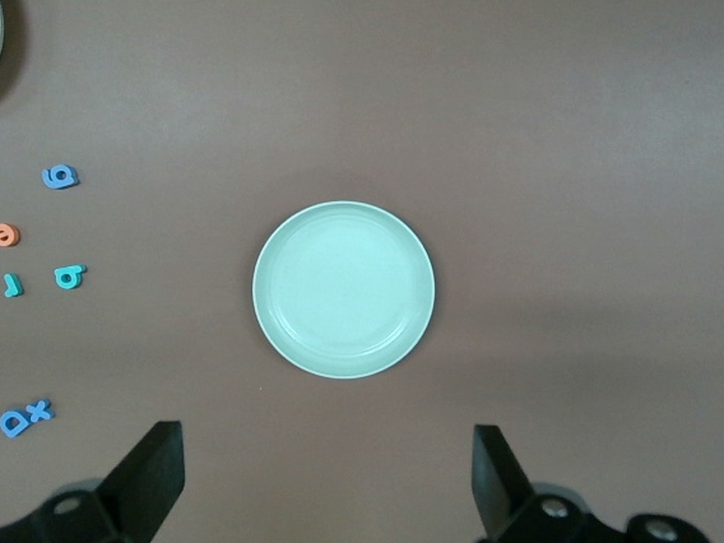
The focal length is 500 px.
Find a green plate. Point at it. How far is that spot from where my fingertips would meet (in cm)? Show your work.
Where the fingertips would meet: at (332, 435), depth ≈ 16.4 cm
Green plate: at (343, 288), depth ≈ 55.9 cm
Ahead = object depth − fingertip depth = 55.9 − 16.4 = 39.5 cm
Right of the fingertips ≈ -1.4 cm
Down from the fingertips ≈ -2.2 cm
Total distance = √(ahead² + right² + down²) = √(39.5² + (-1.4)² + (-2.2)²) = 39.6 cm
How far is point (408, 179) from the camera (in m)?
0.546
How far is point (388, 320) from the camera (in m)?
0.563
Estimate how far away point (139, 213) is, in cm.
55.3
